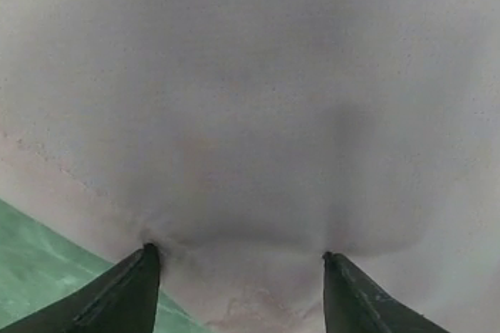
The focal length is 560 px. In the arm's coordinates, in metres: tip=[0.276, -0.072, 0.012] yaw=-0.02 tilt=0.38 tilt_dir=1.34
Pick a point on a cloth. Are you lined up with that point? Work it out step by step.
Cloth: pixel (432, 67)
Going straight down, the gripper lands at: (238, 251)
Gap right in the image ≈ 0.046 m
Gap up in the image ≈ 0.052 m
Image right, in the arm's axes = (cos(yaw), sin(yaw)) = (cos(-0.02), sin(-0.02)) = (1.000, -0.020)
Image up, in the arm's axes = (-sin(yaw), cos(yaw)) = (0.020, 1.000)
Move = gap right * image right + gap up * image up = 0.046 * (1.000, -0.020) + 0.052 * (0.020, 1.000) = (0.047, 0.051) m
Target = tip + move = (0.276, -0.072) + (0.047, 0.051) = (0.323, -0.021) m
Distance to move = sqrt(0.047^2 + 0.051^2) = 0.069 m
Lined up (within 0.02 m)? 0.069 >= 0.02, so no
